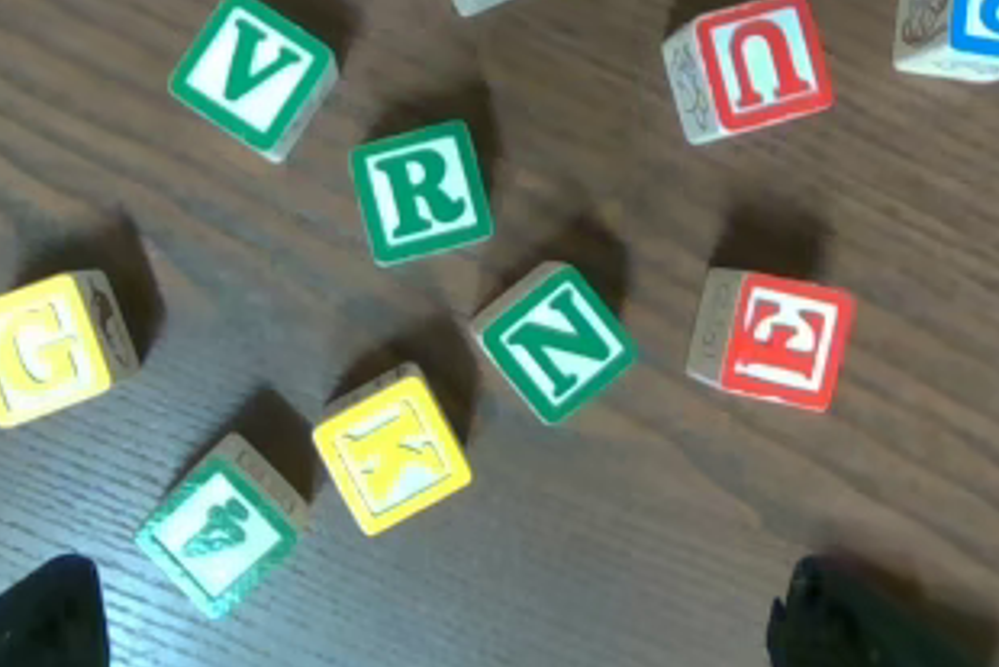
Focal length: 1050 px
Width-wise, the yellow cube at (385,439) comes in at 31 mm.
